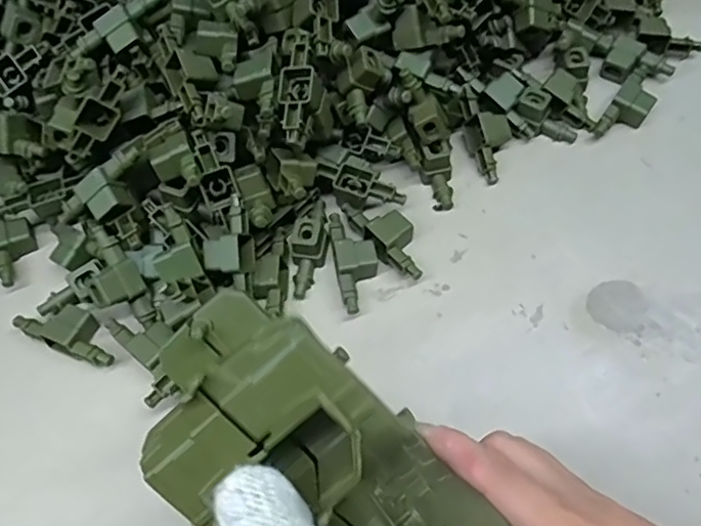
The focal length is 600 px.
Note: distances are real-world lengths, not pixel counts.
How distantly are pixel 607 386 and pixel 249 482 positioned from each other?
0.715ft

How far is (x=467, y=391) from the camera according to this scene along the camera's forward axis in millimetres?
336

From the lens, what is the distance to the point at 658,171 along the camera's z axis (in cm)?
39.2

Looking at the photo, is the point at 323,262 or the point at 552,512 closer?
the point at 552,512

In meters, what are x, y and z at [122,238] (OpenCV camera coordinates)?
(-0.132, -0.014, 0.346)

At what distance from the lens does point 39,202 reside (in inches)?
14.96

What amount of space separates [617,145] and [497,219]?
4.02 inches

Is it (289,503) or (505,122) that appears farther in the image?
(505,122)

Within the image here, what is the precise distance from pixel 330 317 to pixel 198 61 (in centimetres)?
17.2

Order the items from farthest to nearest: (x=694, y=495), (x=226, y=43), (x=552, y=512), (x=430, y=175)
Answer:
(x=430, y=175) → (x=226, y=43) → (x=694, y=495) → (x=552, y=512)

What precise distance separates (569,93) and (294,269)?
223 mm

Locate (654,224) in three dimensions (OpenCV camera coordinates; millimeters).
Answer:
(190, -24, 374)

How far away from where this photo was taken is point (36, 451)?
33.0 cm

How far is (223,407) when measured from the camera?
0.655 ft

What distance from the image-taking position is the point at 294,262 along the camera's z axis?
37.4 cm

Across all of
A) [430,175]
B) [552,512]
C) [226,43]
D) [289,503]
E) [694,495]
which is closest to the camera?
[289,503]

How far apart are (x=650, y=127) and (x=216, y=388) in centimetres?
35.4

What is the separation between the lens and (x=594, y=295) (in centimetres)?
35.2

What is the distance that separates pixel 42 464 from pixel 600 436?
0.990 feet

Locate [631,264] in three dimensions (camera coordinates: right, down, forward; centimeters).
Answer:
(16.9, 0.1, 35.9)

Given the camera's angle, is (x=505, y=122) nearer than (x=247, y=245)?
No

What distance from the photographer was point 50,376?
0.349 meters

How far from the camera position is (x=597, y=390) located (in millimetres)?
326
